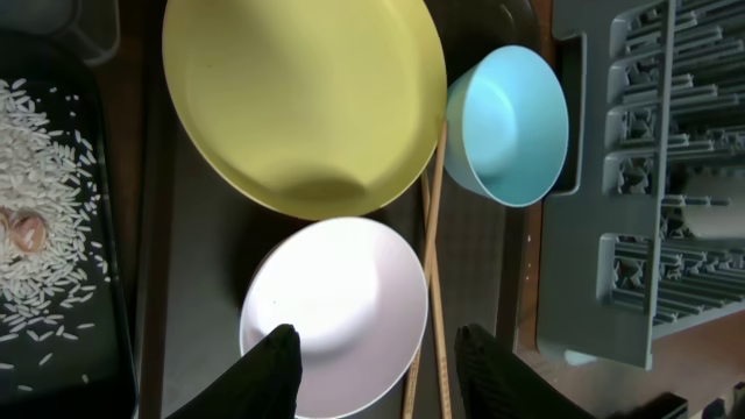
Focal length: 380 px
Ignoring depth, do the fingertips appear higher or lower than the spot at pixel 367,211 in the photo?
Lower.
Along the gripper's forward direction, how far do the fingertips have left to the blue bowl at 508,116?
26.5 cm.
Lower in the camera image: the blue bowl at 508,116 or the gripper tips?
The gripper tips.
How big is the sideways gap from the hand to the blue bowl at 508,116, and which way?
Right by 11.7 cm.
